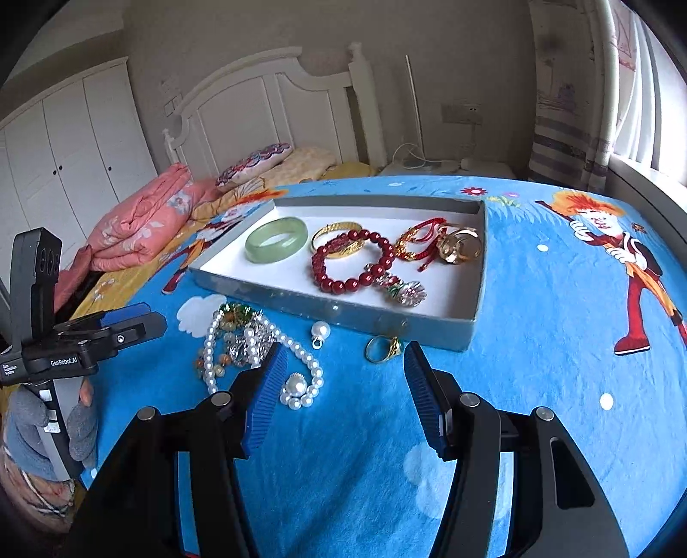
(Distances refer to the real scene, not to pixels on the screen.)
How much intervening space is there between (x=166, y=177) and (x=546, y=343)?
4.617ft

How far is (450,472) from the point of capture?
0.337 feet

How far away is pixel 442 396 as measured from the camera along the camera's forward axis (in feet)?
0.26

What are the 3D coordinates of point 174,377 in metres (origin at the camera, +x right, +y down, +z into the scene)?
(-0.151, 0.083, 0.187)

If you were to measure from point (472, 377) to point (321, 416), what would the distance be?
9.5 centimetres

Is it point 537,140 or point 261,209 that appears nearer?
point 261,209

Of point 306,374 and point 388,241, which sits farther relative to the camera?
point 388,241

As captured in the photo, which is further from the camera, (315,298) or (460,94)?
(460,94)

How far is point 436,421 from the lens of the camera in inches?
2.80

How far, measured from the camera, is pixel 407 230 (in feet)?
0.91

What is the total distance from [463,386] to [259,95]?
140.8 cm

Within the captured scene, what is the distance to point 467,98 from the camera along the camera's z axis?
0.76 metres

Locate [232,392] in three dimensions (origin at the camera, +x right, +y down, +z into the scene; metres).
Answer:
(-0.040, 0.038, 0.081)

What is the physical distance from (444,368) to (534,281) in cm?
12.0

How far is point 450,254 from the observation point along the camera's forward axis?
21.8 centimetres

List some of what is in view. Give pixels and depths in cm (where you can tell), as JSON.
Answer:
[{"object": "flower brooch", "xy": [406, 292], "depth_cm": 18.9}, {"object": "grey tray", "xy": [343, 309], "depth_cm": 17.8}, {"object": "green jade bangle", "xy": [277, 238]}, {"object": "dark red bead bracelet", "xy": [352, 266]}, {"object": "folded pink quilt", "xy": [137, 219], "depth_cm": 80.9}, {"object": "red cord bracelet", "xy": [418, 242]}]

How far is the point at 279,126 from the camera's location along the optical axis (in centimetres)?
110.5

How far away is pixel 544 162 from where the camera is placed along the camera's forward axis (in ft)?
1.82
